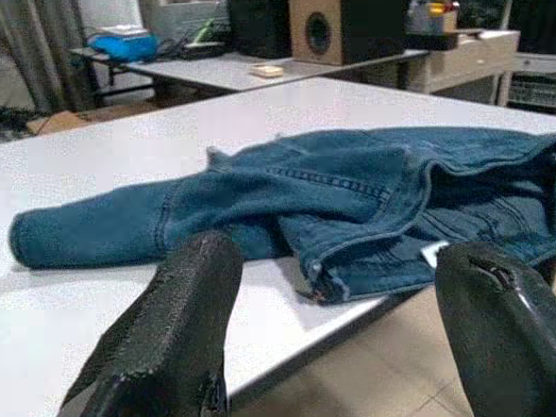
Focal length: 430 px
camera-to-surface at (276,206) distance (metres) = 0.330
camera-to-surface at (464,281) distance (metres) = 0.082
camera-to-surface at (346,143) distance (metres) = 0.420
